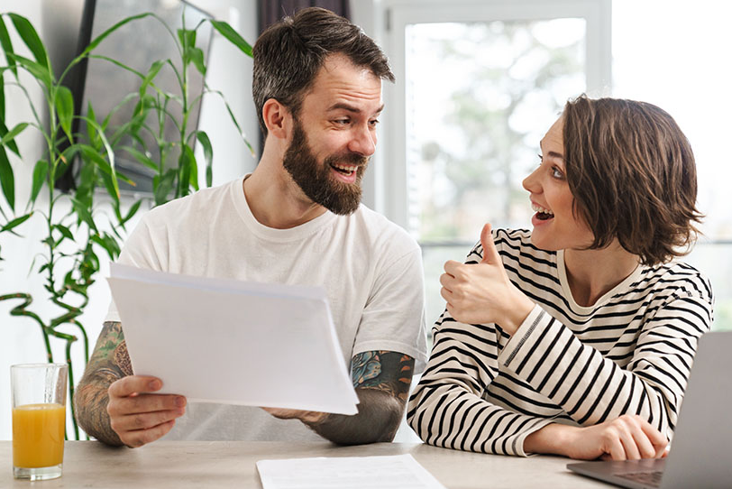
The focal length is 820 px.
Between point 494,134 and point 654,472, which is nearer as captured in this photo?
point 654,472

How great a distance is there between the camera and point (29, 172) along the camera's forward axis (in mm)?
2112

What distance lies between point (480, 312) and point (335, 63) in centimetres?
69

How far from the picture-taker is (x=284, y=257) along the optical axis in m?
1.67

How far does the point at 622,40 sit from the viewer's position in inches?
151

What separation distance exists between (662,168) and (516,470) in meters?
0.61

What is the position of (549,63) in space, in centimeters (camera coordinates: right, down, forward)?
(86, -85, 386)

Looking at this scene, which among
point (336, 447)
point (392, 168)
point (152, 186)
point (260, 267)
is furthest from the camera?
point (392, 168)

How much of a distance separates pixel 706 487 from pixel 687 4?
3.34 metres

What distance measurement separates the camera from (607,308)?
1.42 meters

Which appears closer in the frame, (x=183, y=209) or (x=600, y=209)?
(x=600, y=209)

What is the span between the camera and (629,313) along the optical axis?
1410 millimetres

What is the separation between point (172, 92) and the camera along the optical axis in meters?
2.69

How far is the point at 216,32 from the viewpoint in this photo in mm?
3058

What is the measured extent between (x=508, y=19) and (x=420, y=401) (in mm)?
2886

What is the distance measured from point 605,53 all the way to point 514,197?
783mm

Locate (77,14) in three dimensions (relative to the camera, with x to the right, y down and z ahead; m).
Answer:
(-0.80, -0.64, 2.30)

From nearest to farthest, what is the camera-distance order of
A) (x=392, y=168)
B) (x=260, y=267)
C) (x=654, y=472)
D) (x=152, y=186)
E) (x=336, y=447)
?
(x=654, y=472) → (x=336, y=447) → (x=260, y=267) → (x=152, y=186) → (x=392, y=168)

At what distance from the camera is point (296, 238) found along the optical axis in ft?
5.50

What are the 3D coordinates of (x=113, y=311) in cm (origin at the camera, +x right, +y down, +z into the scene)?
(-46, 12, 150)

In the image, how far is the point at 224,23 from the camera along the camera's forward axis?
2312 millimetres

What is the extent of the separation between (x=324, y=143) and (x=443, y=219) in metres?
2.31

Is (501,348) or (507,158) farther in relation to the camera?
(507,158)
